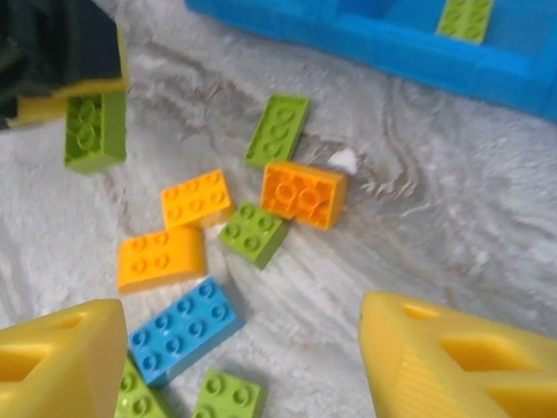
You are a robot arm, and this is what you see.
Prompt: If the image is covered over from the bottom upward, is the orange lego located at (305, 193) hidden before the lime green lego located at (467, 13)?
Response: yes

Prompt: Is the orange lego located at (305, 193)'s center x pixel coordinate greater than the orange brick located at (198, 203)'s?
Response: yes

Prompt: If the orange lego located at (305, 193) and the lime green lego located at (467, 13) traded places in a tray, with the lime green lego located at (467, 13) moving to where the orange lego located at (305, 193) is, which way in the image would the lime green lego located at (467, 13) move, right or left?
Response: left

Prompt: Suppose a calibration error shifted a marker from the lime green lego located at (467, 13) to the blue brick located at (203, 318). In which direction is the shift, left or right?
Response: left

